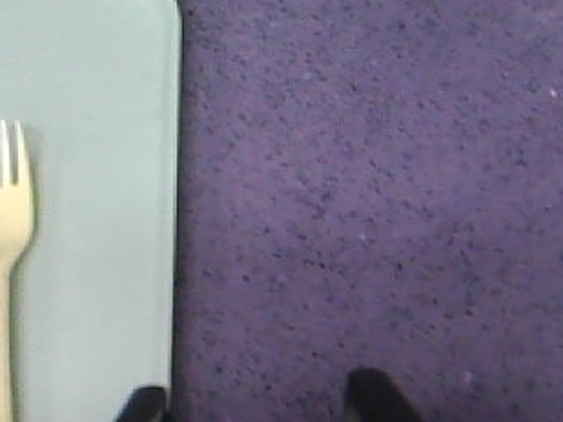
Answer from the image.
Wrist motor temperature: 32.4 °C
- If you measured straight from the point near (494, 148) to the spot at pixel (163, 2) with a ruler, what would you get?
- 14.8 centimeters
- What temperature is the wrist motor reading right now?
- 32.4 °C
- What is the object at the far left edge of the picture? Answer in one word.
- Fork
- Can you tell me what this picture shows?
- A cream-coloured fork lies on a pale grey-green tray or board at the left, beside a speckled purple surface, with two dark gripper tips at the bottom edge.
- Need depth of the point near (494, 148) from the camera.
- 37.4 centimeters
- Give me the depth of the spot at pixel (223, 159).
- 35.1 centimeters
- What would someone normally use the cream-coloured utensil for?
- Picking up and eating food
